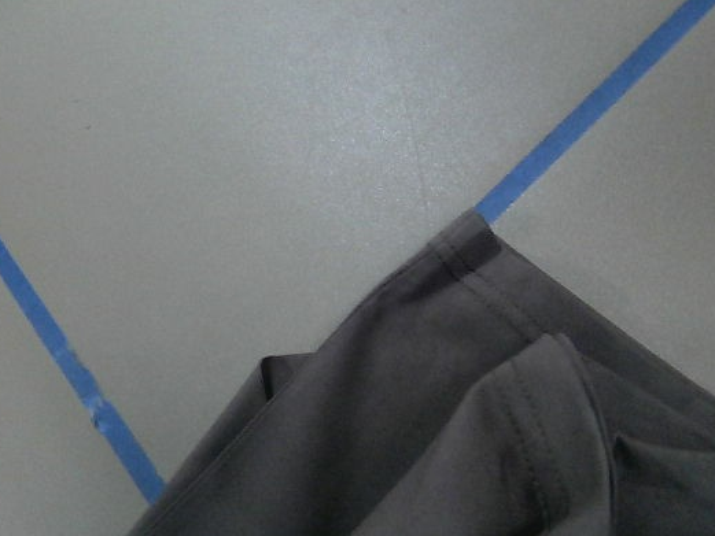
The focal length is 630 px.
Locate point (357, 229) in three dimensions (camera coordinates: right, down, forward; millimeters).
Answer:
(0, -16, 260)

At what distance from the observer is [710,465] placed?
7.60 inches

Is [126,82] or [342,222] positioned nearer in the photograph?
[342,222]

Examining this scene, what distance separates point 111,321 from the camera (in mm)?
278

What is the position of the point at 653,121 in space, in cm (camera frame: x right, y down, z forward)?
(11.2, -5.6, 24.2)

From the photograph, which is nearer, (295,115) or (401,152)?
(401,152)

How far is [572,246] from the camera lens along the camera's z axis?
0.761ft

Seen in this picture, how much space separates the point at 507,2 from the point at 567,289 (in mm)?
137

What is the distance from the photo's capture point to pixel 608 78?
25.3 cm

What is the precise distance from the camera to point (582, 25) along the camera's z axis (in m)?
0.266

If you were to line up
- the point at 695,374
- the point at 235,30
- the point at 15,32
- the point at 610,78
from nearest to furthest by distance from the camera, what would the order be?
the point at 695,374, the point at 610,78, the point at 235,30, the point at 15,32

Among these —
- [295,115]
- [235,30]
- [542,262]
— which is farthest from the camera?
[235,30]

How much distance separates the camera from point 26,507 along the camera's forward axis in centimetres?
25.6

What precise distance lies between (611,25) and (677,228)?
0.307ft

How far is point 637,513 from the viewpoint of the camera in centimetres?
19.3

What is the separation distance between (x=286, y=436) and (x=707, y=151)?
0.611 ft

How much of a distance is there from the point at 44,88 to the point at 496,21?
0.241m

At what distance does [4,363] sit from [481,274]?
0.216 meters

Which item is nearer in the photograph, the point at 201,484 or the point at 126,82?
the point at 201,484

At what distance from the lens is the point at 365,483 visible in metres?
0.222

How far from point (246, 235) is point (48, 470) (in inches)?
5.01

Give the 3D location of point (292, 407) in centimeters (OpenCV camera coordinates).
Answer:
(-2.4, 5.3, 23.9)

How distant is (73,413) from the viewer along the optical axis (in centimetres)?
26.6
